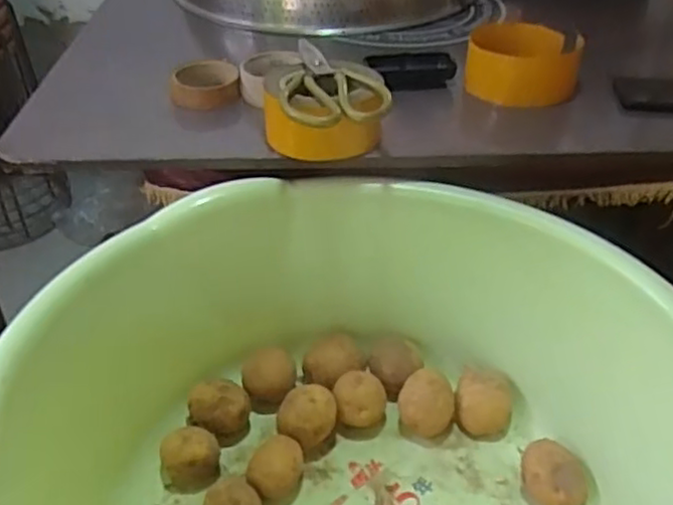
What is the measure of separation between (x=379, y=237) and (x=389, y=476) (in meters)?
0.254

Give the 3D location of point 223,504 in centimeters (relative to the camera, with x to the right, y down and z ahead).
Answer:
(-10.1, 22.5, 62.6)

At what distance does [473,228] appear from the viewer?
744 mm

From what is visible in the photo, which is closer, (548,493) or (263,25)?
(548,493)

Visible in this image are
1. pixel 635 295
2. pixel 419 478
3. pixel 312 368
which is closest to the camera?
pixel 635 295

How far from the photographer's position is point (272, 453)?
66.3 cm

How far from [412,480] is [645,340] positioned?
262 millimetres

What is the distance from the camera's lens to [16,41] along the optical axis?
4.865ft

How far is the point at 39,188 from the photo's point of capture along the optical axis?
171.8cm

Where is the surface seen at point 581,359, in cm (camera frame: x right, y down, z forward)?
(24.0, 10.5, 68.7)

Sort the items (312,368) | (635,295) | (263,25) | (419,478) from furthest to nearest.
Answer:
(263,25), (312,368), (419,478), (635,295)

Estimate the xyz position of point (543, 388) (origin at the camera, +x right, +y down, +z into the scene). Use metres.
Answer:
(0.216, 0.142, 0.734)

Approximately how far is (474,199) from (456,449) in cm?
26.2

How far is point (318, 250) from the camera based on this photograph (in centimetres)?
79.3

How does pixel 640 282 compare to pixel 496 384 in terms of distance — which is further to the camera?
pixel 496 384

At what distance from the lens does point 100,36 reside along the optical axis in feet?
3.403

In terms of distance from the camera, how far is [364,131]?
2.403 ft

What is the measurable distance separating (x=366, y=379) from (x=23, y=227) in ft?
4.016

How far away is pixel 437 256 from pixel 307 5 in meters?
0.491

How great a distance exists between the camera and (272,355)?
0.775 meters

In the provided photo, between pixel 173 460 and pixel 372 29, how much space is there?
26.71 inches

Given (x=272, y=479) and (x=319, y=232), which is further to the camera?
(x=319, y=232)

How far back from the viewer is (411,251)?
31.06 inches
